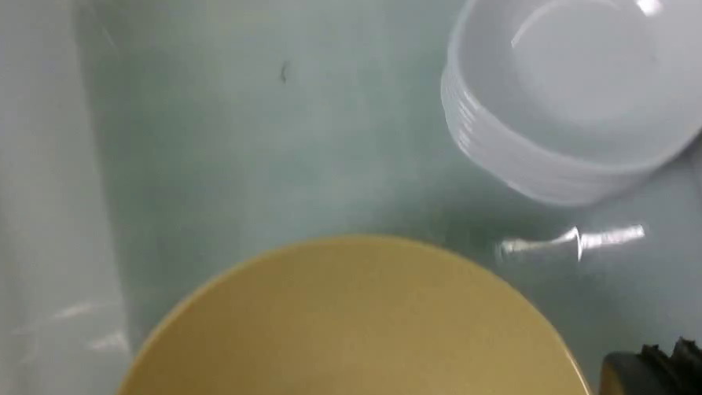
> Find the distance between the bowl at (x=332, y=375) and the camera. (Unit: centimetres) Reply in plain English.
The depth of the bowl at (x=332, y=375) is 35.7 centimetres.
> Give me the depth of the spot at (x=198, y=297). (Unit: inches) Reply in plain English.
The spot at (x=198, y=297) appears at a camera distance of 12.7 inches.
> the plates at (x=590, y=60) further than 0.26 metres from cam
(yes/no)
yes
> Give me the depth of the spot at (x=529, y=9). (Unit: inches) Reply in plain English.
Measured from the camera, the spot at (x=529, y=9) is 13.5 inches away.
